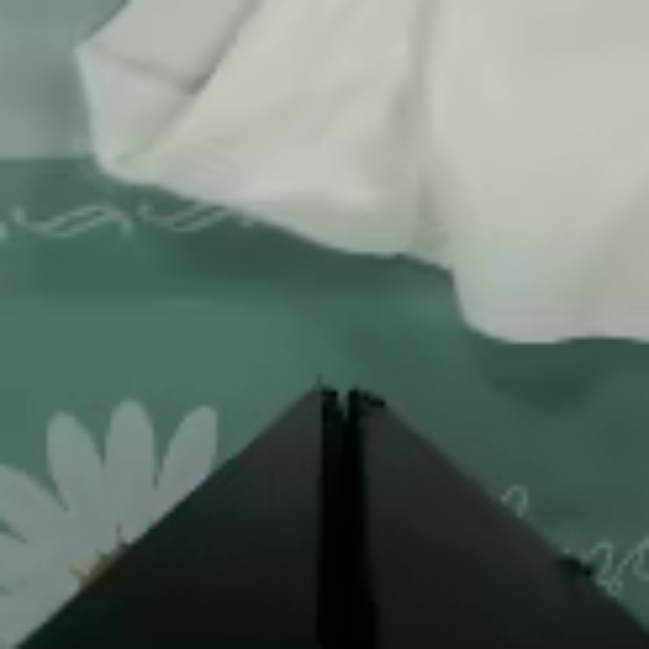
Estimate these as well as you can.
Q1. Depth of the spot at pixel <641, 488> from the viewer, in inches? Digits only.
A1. 16.3

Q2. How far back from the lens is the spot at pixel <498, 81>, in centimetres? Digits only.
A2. 38.8

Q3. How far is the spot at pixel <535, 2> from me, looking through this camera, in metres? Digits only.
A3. 0.390

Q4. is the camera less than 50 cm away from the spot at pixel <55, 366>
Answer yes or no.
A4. yes

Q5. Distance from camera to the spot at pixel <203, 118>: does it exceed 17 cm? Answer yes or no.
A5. yes

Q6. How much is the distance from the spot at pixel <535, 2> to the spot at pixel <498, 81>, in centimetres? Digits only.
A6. 2.9

